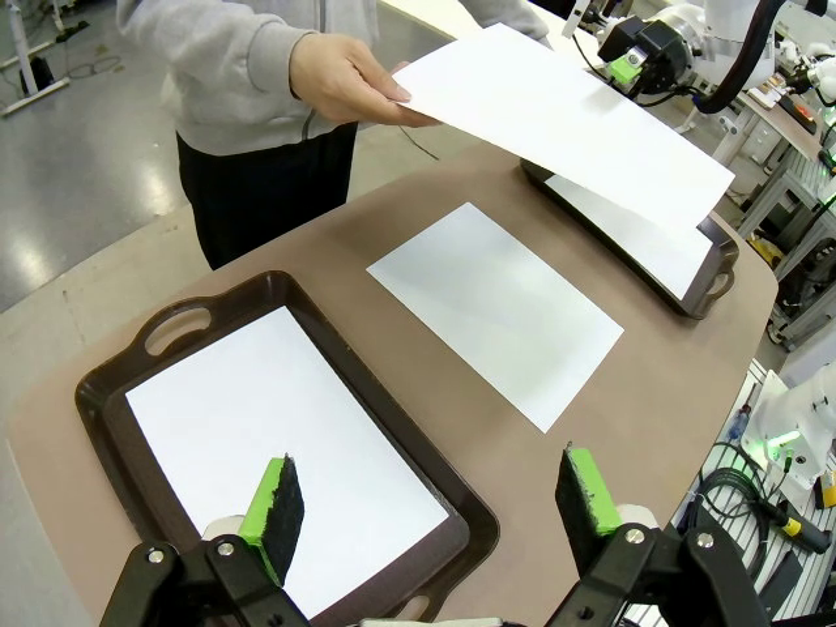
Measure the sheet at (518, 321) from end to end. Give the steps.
True size ≈ 29.5 cm
Edges: (421, 232), (584, 382)
Size in the image = sqrt((584 - 421)^2 + (382 - 232)^2) = 222 px
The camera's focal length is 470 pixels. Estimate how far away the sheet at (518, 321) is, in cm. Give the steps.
Distance = focal length * true size / size in the image = 470 * 29.5 / 222 = 62.5 cm
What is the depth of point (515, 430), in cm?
50.9
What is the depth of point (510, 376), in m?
0.545
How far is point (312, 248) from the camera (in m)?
0.594
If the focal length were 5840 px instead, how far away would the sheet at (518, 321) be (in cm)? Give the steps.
Distance = focal length * true size / size in the image = 5840 * 29.5 / 222 = 776.0 cm
